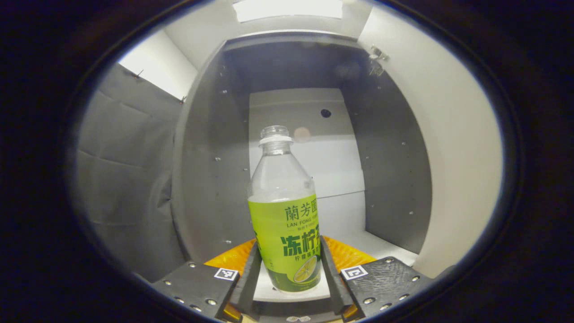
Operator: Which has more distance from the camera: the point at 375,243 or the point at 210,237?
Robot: The point at 375,243
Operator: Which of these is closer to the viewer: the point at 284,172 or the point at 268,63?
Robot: The point at 284,172
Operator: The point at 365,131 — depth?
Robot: 39.5 cm
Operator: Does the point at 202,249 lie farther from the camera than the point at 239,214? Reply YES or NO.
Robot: NO
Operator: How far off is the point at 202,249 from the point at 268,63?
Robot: 51.3 cm
